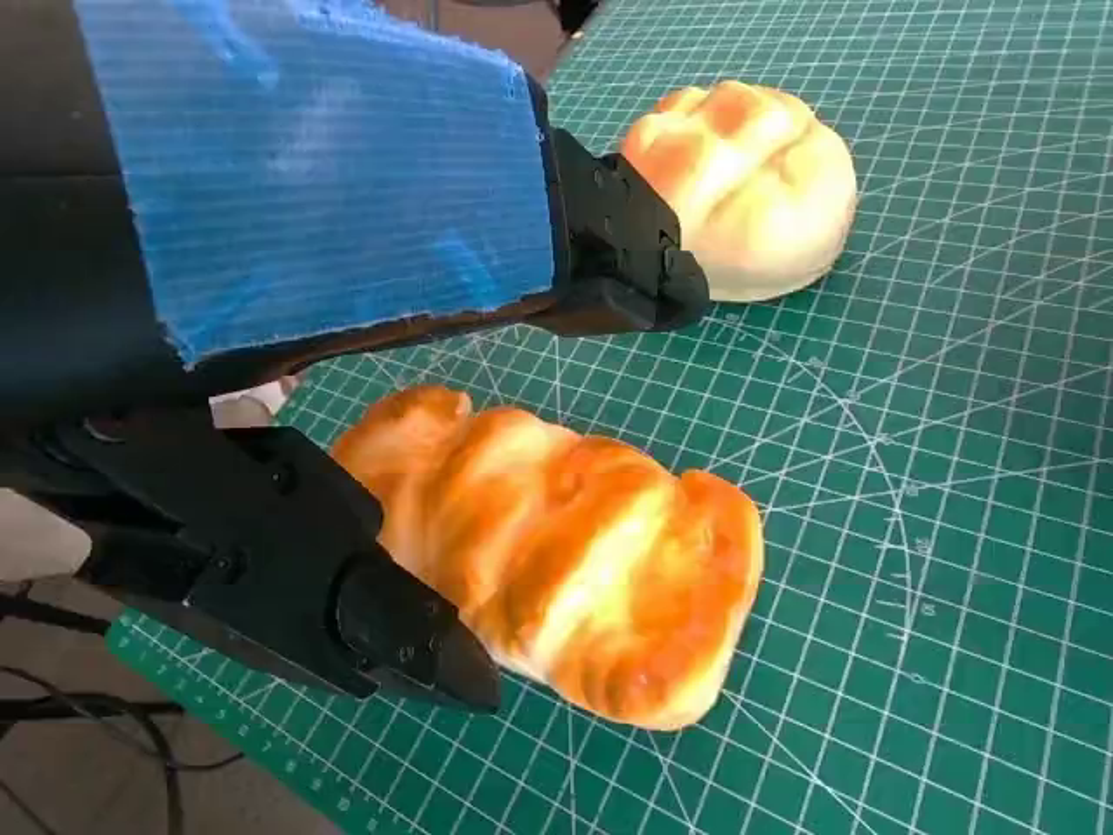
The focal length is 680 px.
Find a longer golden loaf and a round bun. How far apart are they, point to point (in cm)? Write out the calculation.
Longer golden loaf: pixel (574, 557), depth: about 13.9 cm
Round bun: pixel (746, 181), depth: about 19.7 cm
Gap in the image plane: about 11.0 cm
Depth gap = 19.7 - 13.9 = 5.8 cm
Total distance = sqrt(gap in the image plane^2 + depth gap^2) = sqrt(11.0^2 + 5.8^2) = 12.4 cm
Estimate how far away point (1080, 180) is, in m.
0.216
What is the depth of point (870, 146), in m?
0.250
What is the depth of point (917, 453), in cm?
17.9
